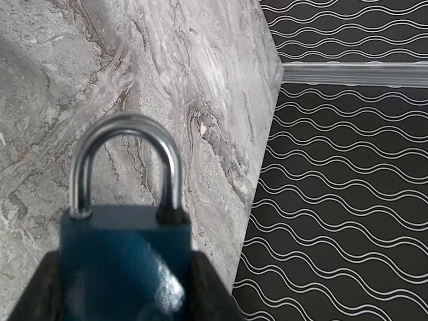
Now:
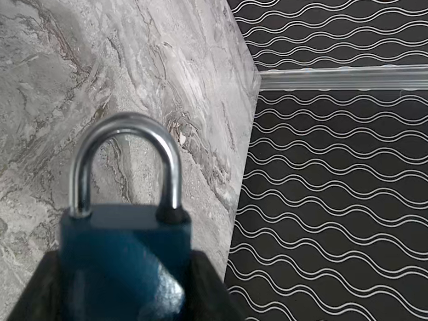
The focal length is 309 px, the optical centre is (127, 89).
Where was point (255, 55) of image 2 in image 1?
[279, 45]
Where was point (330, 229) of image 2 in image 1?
[350, 228]
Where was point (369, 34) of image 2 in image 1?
[406, 28]
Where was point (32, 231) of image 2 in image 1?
[52, 216]
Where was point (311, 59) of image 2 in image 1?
[339, 52]
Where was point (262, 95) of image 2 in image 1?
[283, 87]
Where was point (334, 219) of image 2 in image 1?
[355, 218]
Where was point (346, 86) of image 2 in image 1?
[375, 82]
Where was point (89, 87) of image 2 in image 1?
[113, 71]
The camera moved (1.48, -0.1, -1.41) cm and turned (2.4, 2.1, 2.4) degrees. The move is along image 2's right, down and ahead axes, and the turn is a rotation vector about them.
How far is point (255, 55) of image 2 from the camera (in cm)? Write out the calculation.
Same point in image 1: (279, 45)
Lens distortion: small
Corrected for the turn = (279, 45) rotated by (-2.4, -2.1, -2.4) degrees = (263, 53)
Shift in x = 263 - 255 = 8 px, too small to triangulate
Estimated depth ~ 80.4 cm
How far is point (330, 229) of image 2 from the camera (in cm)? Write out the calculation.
Same point in image 1: (350, 228)
Lens distortion: small, but non-square pixels can throw off triangulation
Estimated depth ~ 60.7 cm
